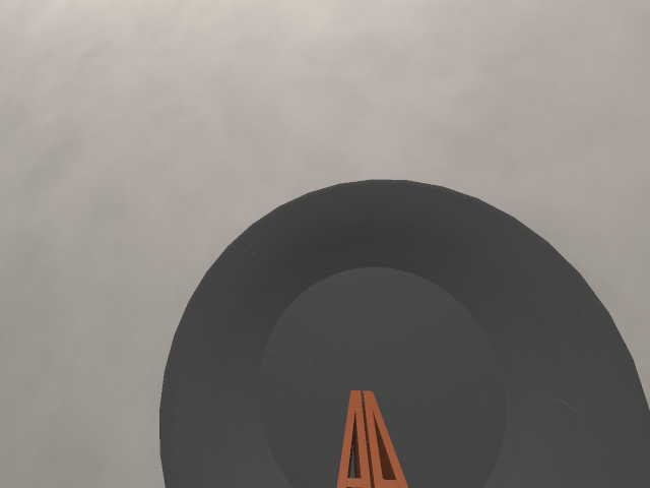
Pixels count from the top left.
(1) Any idea how far point (444, 193) is from the plate @ (409, 329)? A rough figure will do.
Solution: The Euclidean distance from point (444, 193) to the plate @ (409, 329) measures 3 inches.
(2) What depth does the camera see the plate @ (409, 329) at? A rough figure will do.
Solution: The camera sees the plate @ (409, 329) at a depth of 7 inches.
(3) What distance is there between point (28, 357) and point (488, 336)? A rough figure will do.
Solution: The Euclidean distance from point (28, 357) to point (488, 336) measures 12 inches.
(4) Which has the larger depth value, point (28, 357) or point (637, 327)?
Solution: Comparing point (28, 357) with point (637, 327), the object at greater depth is point (28, 357).
